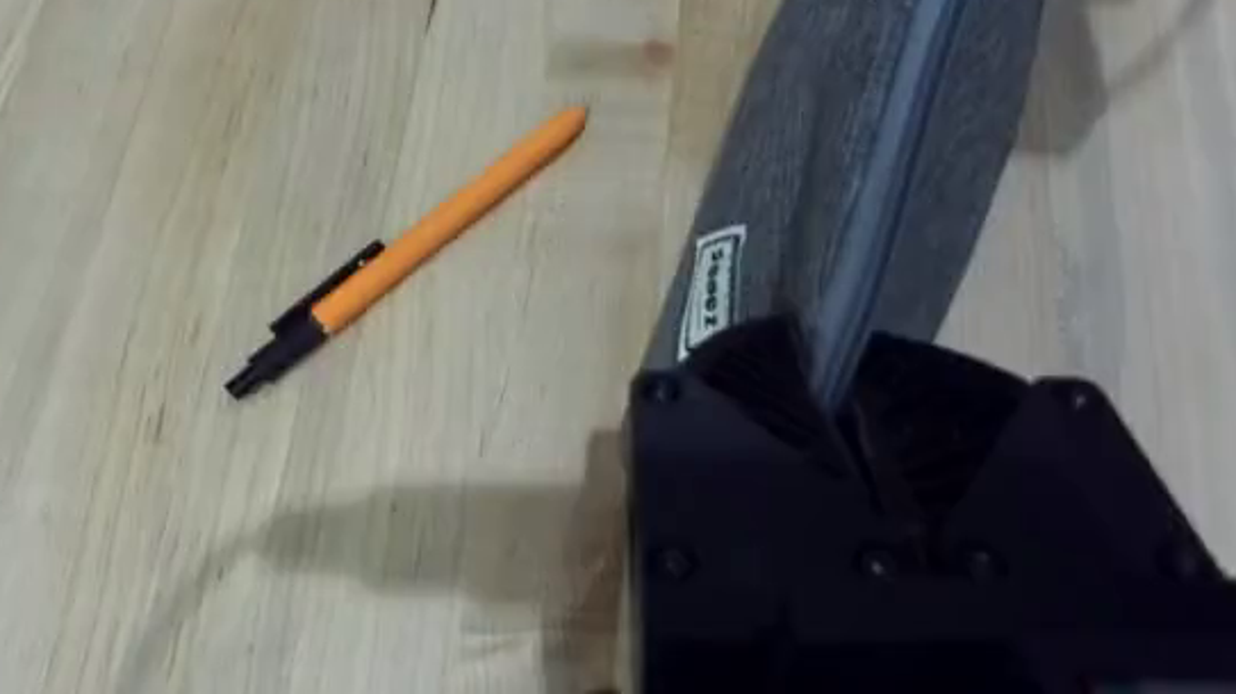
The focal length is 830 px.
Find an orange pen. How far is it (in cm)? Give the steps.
Position in the image: (360, 283)
Edge pixels: (228, 390), (579, 107)
Size in the image = √((579 − 228)² + (390 − 107)²) = 451 px
Actual size ≈ 14.5 cm
Depth = focal length × actual size ÷ size in the image = 830 × 14.5 ÷ 451 = 26.7 cm
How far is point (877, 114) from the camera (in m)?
0.17
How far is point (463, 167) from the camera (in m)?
0.29
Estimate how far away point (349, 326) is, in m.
0.27
